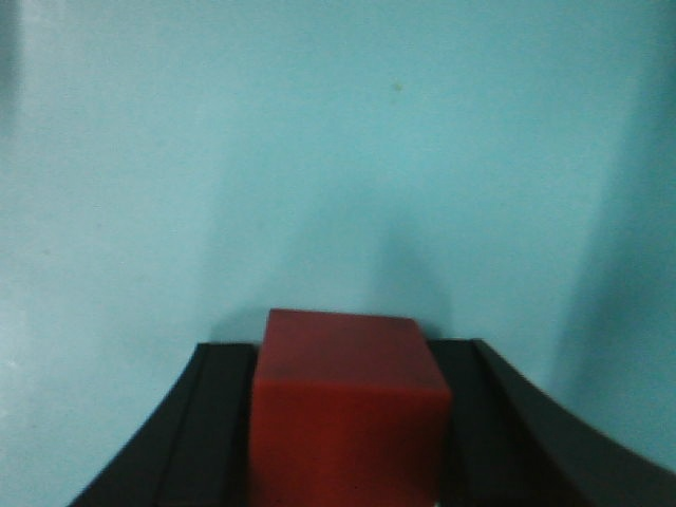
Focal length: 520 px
| nearest to cam (point (179, 218)|the red cube @ (342, 407)) | the red cube @ (342, 407) |
| measured depth of point (205, 310) | 0.130 meters |
| distance point (179, 218) to the red cube @ (342, 407) | 0.062 meters |
| point (527, 139) range from camera | 0.129 meters |
| estimated depth of point (287, 128) | 0.124 meters |
| estimated 3D distance, point (570, 194) to point (287, 128) | 0.073 meters |
| estimated 3D distance, point (205, 310) to point (613, 382) | 0.103 meters |
